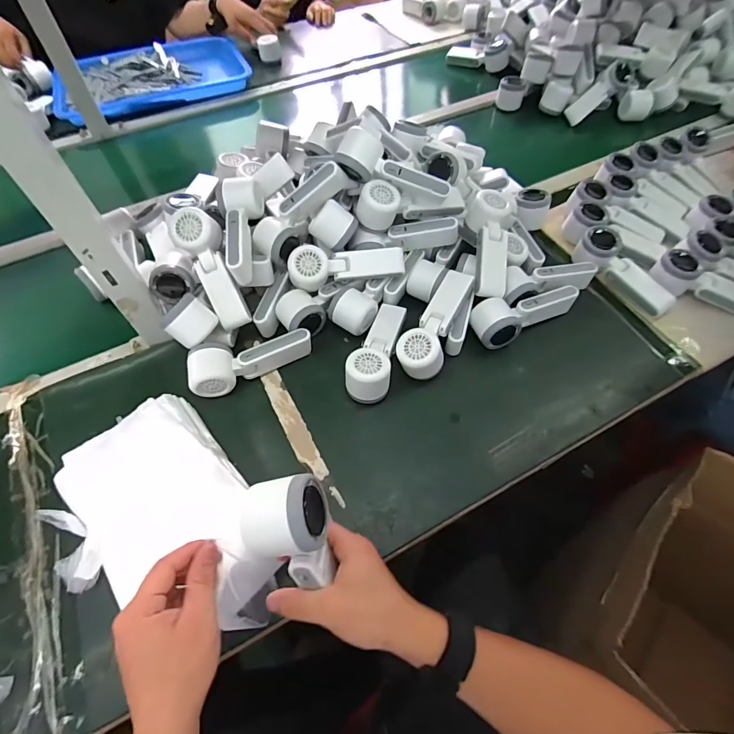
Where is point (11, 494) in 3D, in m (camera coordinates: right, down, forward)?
(-0.431, 0.155, 0.497)

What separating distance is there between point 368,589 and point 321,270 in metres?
0.402

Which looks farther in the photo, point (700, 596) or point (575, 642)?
point (700, 596)

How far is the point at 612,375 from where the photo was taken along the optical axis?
0.577 m

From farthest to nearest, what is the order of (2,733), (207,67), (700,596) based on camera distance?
(207,67), (700,596), (2,733)

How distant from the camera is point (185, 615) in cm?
30.4

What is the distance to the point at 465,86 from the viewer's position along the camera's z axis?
1.148 m

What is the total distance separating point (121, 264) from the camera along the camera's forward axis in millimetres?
494

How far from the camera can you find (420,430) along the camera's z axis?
53.4 cm

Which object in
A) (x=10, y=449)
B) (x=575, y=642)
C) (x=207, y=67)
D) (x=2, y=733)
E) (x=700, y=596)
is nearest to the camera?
(x=2, y=733)

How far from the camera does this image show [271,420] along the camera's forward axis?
21.41 inches

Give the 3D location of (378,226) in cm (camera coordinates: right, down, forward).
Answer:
(1.6, -20.7, 60.3)

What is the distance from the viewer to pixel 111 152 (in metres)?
0.987

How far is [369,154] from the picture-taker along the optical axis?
0.565 meters

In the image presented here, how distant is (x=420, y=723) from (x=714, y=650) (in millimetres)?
955

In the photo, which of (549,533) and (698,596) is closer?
(698,596)

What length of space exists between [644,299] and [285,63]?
1.380m

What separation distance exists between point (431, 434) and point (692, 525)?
0.872m

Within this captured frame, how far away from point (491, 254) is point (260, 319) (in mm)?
340

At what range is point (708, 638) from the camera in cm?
102.2

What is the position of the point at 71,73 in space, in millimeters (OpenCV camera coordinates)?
(-618, -613, 858)

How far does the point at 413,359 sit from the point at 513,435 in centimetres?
16.1

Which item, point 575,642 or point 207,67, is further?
point 207,67
